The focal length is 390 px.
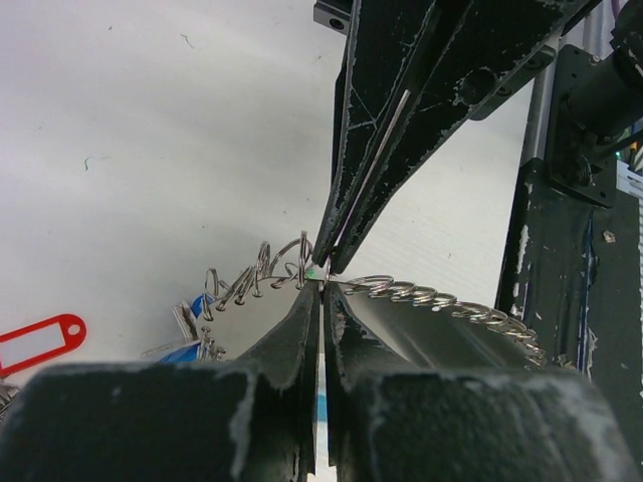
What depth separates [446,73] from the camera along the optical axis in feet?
0.313

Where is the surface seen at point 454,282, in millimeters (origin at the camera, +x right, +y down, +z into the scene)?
(95, 32, 294)

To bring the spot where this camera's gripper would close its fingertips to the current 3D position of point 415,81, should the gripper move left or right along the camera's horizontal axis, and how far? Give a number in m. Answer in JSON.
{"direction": "right", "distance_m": 0.025}

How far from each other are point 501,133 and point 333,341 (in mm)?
347

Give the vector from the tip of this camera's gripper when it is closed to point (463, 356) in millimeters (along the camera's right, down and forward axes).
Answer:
(57, 28, 7)

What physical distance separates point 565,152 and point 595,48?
184 millimetres

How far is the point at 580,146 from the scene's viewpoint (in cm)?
37.0

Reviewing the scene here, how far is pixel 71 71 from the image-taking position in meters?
0.284

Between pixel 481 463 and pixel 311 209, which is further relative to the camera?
pixel 311 209

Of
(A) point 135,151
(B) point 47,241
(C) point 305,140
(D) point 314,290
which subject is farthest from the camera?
(C) point 305,140

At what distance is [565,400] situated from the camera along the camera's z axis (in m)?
0.032

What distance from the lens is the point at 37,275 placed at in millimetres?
227

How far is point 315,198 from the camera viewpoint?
0.293 m

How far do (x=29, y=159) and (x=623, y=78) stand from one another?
0.459 m

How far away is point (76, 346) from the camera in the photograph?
21.8 cm

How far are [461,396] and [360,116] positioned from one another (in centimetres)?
9.0

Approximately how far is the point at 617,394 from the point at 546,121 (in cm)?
25.0

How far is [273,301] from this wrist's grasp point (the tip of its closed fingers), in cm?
2.7

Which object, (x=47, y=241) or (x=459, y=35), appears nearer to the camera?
(x=459, y=35)

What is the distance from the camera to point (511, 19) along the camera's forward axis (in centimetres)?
8.2

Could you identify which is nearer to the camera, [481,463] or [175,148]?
[481,463]

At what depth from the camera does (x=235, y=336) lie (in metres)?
0.177

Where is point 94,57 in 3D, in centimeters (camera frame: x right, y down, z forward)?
(-17.6, -13.8, 29.3)

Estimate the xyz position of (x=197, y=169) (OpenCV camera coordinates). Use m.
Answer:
(-0.093, -0.050, 0.278)

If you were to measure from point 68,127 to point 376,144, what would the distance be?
252mm

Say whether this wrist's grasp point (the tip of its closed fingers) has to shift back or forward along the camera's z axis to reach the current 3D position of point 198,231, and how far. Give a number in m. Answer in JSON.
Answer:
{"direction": "forward", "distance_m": 0.112}

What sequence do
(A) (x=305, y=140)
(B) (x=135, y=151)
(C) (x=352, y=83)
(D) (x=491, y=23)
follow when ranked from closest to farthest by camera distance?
(D) (x=491, y=23) < (C) (x=352, y=83) < (B) (x=135, y=151) < (A) (x=305, y=140)
